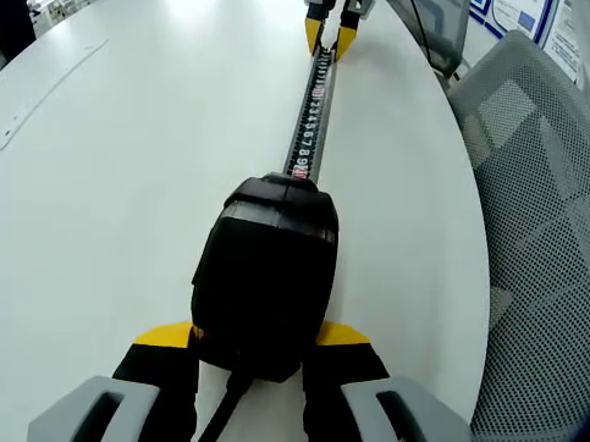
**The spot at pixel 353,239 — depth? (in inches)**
Approximately 7in.

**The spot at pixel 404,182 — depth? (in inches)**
Approximately 8in.

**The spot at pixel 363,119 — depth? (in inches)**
Approximately 9in.

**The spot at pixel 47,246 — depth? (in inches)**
Approximately 5in.

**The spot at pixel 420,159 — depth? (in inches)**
Approximately 9in.

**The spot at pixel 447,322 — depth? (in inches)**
Approximately 6in.

